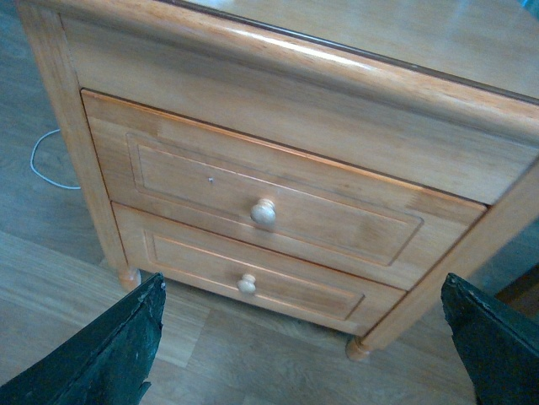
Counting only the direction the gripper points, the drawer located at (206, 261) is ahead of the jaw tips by 10.9 in.
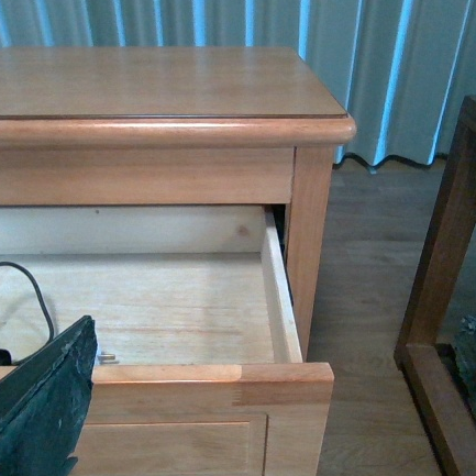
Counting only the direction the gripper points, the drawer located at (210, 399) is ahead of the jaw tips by 4.0 in.
